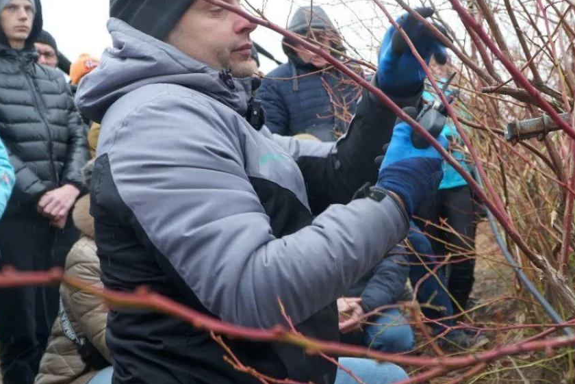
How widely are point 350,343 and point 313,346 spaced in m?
2.76

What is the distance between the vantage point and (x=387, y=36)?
6.60 ft

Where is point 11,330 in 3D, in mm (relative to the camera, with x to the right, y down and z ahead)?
(-1221, 615, 3577)

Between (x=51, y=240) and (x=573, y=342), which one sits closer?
(x=573, y=342)

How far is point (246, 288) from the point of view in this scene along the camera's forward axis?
4.64 ft

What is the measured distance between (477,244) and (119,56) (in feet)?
12.5

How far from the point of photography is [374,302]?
3455 mm

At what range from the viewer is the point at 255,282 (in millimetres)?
1413

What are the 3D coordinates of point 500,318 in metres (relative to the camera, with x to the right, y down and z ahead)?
(1.11, 0.67, 4.05)

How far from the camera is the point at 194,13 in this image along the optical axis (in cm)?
182

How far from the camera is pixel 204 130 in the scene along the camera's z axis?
1547 mm

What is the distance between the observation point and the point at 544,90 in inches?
63.1

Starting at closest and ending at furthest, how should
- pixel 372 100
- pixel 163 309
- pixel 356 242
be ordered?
pixel 163 309 < pixel 356 242 < pixel 372 100

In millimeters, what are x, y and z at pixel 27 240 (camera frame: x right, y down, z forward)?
(-1171, 220, 3629)

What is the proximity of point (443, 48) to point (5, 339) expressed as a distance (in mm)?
2459

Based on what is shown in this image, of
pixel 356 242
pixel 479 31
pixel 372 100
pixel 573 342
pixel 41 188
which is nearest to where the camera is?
pixel 573 342

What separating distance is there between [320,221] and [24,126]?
8.62 ft

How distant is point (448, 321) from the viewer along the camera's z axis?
390cm

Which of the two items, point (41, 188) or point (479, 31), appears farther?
point (41, 188)

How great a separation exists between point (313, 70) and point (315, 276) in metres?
3.15

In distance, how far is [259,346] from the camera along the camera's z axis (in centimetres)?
156

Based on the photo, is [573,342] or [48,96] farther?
[48,96]

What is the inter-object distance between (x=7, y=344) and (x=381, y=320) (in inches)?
65.9
